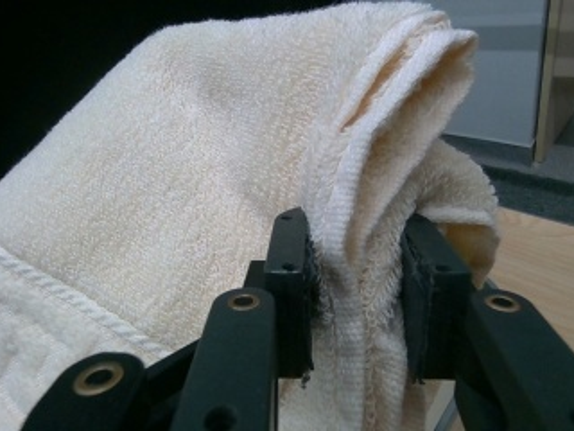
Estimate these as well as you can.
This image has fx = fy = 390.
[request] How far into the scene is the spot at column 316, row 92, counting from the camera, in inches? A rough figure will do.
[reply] 4 inches
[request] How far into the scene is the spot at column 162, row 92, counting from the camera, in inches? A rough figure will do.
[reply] 5 inches
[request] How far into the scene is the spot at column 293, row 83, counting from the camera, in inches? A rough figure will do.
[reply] 4 inches
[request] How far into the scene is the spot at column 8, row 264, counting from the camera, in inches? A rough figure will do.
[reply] 4 inches
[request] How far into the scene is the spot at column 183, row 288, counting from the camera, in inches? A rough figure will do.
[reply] 4 inches
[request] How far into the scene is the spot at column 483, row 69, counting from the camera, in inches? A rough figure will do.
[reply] 47 inches
